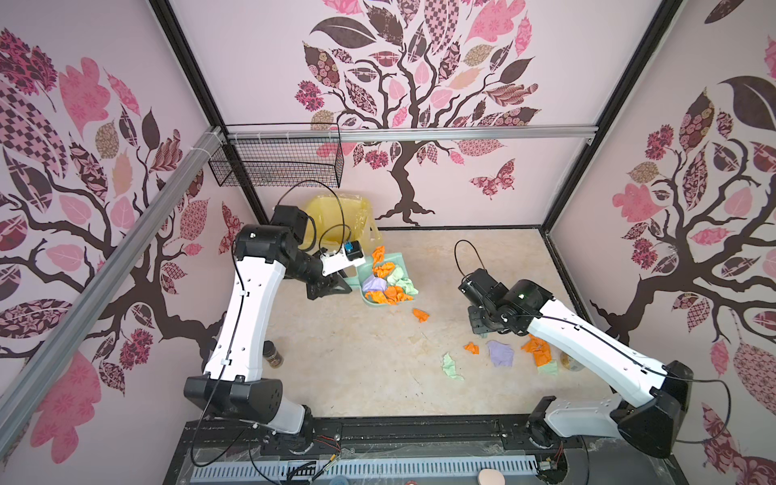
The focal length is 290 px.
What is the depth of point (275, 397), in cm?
47.5
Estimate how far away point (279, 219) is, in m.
0.548
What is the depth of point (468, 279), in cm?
59.4
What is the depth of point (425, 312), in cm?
98.1
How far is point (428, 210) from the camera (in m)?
1.223
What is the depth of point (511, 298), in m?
0.518
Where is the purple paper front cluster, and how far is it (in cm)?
(502, 355), 89.2 cm
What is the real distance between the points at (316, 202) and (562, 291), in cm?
91.1
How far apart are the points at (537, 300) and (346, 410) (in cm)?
59.3
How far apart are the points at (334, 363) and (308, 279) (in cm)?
41.8
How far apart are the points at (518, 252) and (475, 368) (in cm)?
51.1
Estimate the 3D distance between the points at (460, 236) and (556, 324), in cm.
75.6
